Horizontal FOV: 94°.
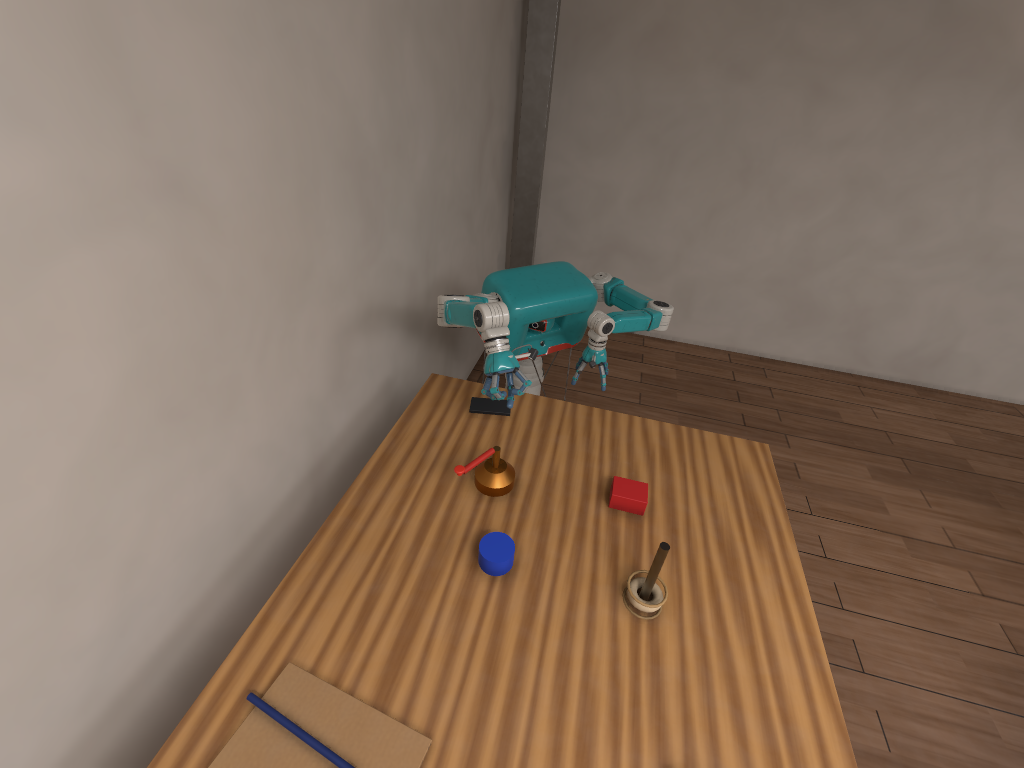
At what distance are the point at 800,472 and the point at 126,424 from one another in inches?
108.19

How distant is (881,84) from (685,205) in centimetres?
106.5

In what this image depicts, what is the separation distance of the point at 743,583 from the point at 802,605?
12.3 centimetres

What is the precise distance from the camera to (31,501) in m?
0.695

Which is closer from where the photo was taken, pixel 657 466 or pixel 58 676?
pixel 58 676

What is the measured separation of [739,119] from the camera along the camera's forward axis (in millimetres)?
2700

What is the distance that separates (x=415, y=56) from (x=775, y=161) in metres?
2.227

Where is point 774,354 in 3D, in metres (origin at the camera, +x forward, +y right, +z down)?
(3.397, 1.861, -0.209)

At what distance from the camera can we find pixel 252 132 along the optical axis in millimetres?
949

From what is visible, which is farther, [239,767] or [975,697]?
[975,697]

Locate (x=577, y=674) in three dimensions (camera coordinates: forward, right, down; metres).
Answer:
(0.904, 0.124, 0.548)

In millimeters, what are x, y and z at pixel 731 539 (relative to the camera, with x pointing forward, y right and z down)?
(1186, 543, 385)

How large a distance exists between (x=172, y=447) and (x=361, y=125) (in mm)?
945

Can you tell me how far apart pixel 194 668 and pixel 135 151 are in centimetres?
108.6

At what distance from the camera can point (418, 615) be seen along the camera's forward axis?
0.974m

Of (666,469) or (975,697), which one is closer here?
(666,469)

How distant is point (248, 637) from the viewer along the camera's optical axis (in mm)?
915

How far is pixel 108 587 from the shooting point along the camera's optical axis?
84.4 cm

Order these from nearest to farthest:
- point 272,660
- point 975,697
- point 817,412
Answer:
point 272,660
point 975,697
point 817,412

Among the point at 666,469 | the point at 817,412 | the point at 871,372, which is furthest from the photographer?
the point at 871,372

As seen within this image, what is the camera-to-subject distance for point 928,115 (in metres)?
2.490

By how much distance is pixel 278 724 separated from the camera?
79.9 cm

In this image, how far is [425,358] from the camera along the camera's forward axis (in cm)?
216.2
